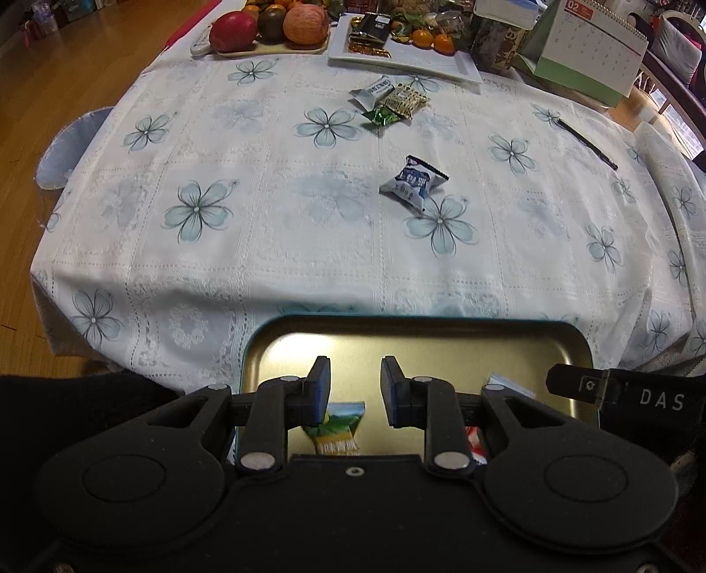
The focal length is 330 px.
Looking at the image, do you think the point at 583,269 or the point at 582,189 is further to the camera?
the point at 582,189

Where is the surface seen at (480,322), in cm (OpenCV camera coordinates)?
(10.4, 2.9, 26.2)

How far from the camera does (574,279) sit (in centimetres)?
33.0

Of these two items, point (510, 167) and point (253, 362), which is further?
point (510, 167)

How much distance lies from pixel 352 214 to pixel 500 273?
16.4 cm

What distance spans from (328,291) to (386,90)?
295 millimetres

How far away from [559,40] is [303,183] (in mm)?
545

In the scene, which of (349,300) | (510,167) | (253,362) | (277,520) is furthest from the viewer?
(510,167)

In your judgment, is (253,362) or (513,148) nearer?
(253,362)

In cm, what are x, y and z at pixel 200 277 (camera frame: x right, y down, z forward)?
(-14.5, -1.0, 28.2)

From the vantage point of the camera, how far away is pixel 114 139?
341mm

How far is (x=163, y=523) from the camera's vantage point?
0.037m

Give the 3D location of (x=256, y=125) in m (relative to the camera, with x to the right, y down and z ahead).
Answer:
(-0.126, -0.203, 0.363)

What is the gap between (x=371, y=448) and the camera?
240mm

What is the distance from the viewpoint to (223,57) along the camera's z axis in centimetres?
42.6

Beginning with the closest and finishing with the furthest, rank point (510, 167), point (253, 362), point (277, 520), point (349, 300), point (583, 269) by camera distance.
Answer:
point (277, 520) < point (253, 362) < point (349, 300) < point (583, 269) < point (510, 167)

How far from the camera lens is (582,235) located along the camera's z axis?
358 mm

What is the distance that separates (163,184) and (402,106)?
312 millimetres

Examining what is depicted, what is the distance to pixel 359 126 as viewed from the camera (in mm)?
378

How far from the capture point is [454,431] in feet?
0.233

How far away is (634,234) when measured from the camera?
14.57 inches

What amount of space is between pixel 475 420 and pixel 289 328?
192mm

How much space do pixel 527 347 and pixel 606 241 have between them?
236 millimetres
